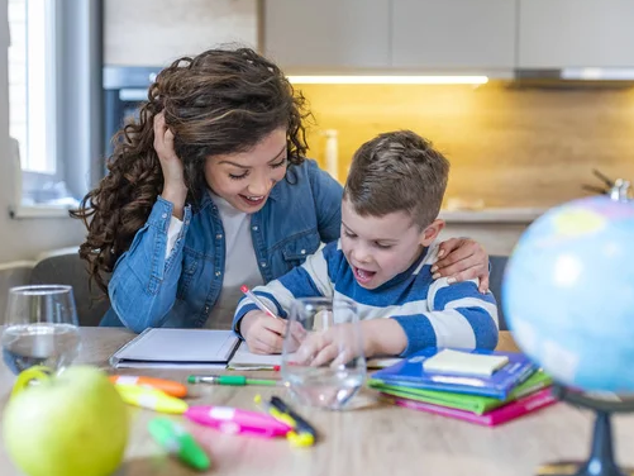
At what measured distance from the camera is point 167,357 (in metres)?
1.05

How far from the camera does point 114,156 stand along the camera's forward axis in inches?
61.9

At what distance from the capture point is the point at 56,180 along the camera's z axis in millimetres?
2719

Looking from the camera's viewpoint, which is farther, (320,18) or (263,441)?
(320,18)

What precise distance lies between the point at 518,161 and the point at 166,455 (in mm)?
2963

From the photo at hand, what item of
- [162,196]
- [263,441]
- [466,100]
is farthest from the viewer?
[466,100]

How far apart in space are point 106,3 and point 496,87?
172 centimetres

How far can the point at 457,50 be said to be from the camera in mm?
3010

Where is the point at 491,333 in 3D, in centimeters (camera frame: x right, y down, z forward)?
(27, 15, 112)

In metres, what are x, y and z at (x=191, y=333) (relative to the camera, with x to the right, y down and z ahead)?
(-0.22, 0.17, 1.28)

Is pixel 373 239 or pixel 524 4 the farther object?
pixel 524 4

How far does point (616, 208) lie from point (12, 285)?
197cm

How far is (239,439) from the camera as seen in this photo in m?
0.70

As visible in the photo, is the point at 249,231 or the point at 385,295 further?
the point at 249,231

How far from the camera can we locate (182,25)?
9.33 ft

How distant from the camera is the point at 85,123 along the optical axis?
2.81m

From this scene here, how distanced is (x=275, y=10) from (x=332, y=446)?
2.59 meters

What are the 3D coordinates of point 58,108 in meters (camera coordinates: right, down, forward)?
(-0.97, -0.49, 2.75)

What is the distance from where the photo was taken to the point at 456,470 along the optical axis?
624mm

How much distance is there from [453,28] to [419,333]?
2.23 m

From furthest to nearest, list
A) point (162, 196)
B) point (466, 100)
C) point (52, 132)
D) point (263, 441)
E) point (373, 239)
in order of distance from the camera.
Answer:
1. point (466, 100)
2. point (52, 132)
3. point (162, 196)
4. point (373, 239)
5. point (263, 441)

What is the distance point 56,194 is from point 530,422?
2241 mm

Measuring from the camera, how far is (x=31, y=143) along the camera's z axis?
2.60 m
